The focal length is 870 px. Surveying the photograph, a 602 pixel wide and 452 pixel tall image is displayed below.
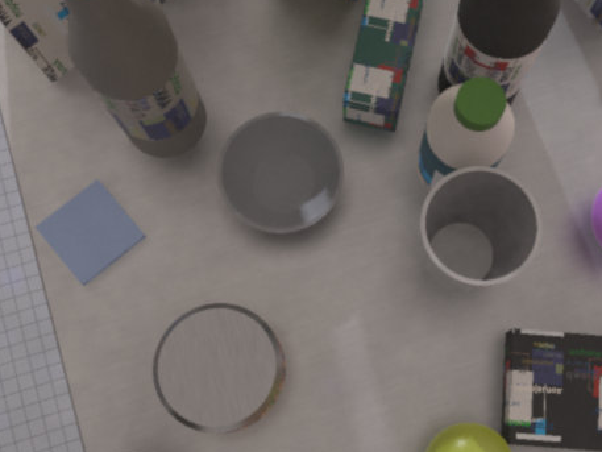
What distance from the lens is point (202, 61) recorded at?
2.173 feet

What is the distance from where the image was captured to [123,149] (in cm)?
64.9

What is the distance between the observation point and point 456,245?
618mm

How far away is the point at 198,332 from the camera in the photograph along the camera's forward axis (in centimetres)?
58.1

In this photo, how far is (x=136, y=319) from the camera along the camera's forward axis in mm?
621

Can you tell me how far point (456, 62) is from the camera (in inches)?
22.54

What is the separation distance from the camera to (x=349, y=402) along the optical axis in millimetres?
601

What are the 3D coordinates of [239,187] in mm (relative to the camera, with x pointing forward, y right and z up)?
(627, -44, 27)

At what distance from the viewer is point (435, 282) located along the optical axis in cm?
61.6

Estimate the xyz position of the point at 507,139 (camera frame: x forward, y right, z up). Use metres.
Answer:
(0.537, 0.130, 0.055)

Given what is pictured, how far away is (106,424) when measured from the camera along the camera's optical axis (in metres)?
0.605

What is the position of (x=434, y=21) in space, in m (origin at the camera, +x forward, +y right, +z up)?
(0.662, 0.102, 0.157)
